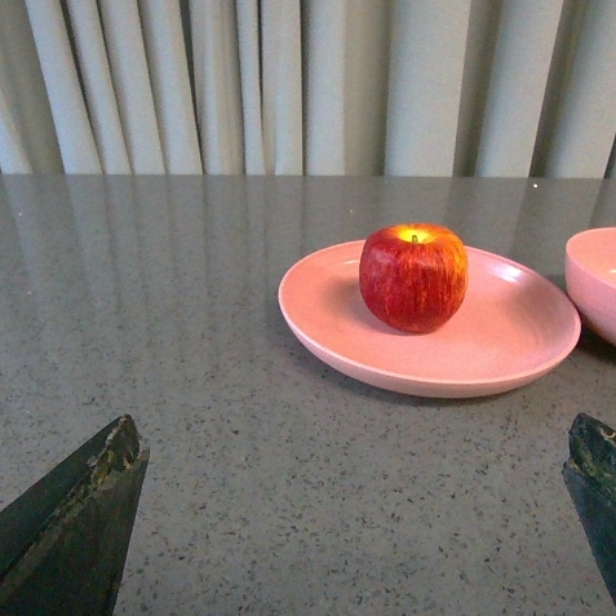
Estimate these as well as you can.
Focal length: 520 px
Query: Tell me how wide the apple is. In centimeters, please. A rough figure will do. Answer in a sentence.
Result: Side to side, the width of the apple is about 7cm.
Query: Depth estimate for the apple, please. In centimeters, please. A rough figure will do. Answer in a sentence.
Result: The apple is at a depth of 31cm.
Query: Estimate how far the apple seen at (411, 264) lies from the plate seen at (514, 328) in the physical scene. In centimeters, please. A rough figure will do. Answer in a sentence.
Result: The 3D distance between the plate seen at (514, 328) and the apple seen at (411, 264) comes to 10cm.
